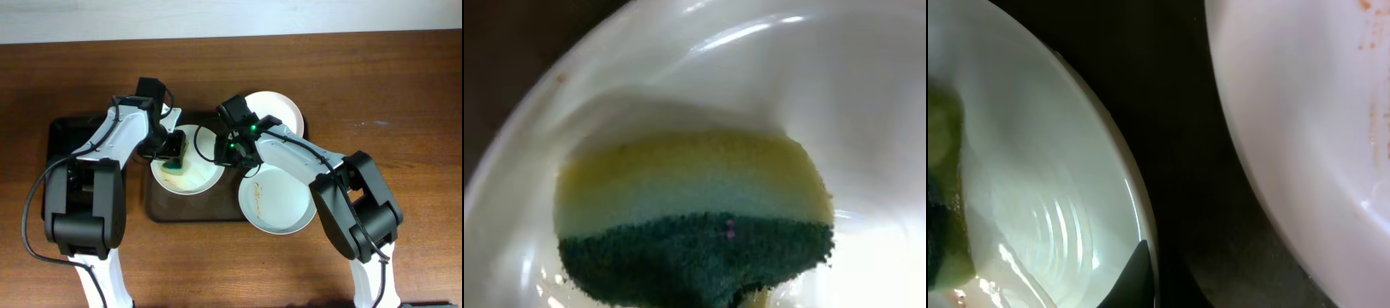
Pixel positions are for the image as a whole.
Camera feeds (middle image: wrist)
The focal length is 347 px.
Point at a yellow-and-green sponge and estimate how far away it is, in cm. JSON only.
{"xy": [695, 217], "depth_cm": 8.1}
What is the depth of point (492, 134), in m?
0.079
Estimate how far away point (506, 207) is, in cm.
8.5
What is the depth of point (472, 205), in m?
0.083
